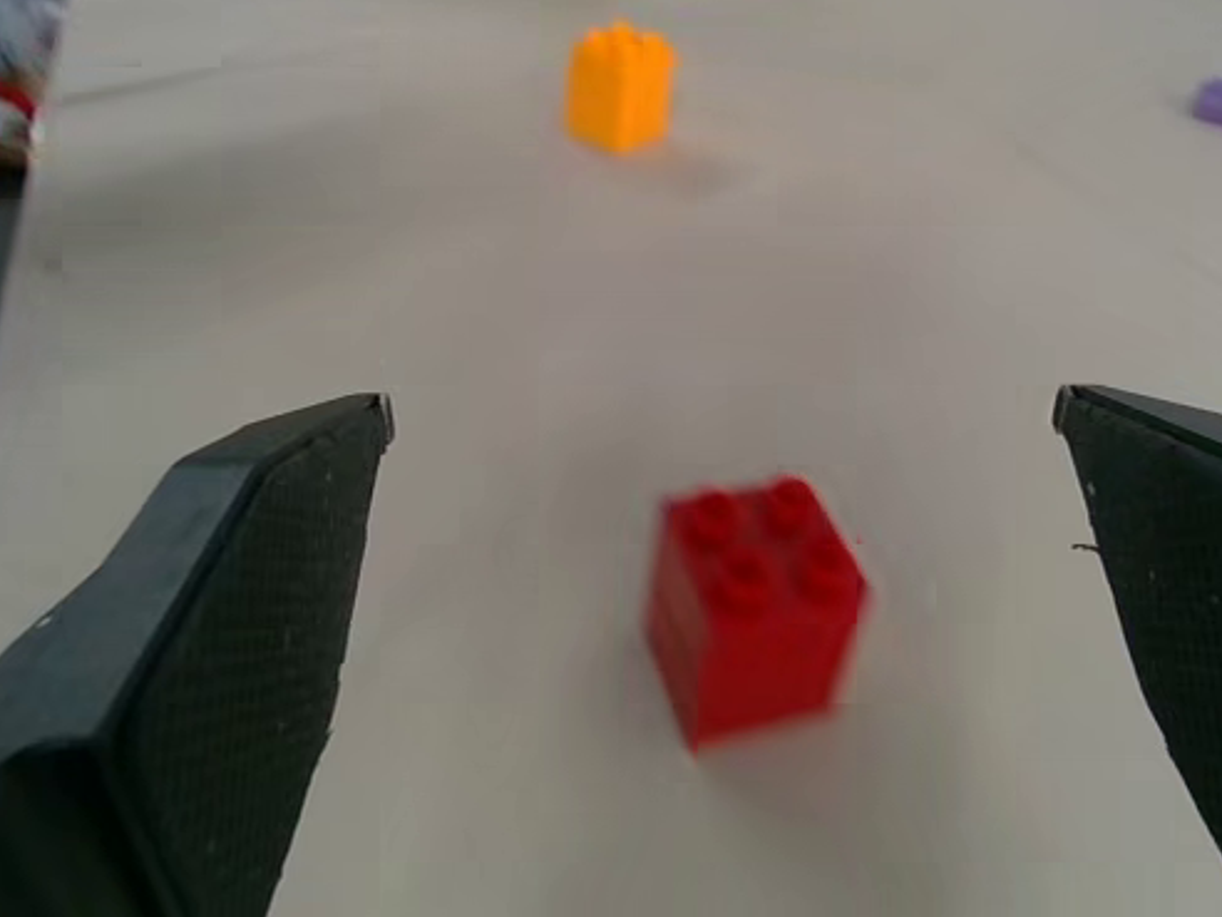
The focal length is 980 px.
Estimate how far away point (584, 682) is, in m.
0.190
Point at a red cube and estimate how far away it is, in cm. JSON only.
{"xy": [756, 600], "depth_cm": 16.1}
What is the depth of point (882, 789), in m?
0.177
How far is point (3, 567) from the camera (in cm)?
20.1
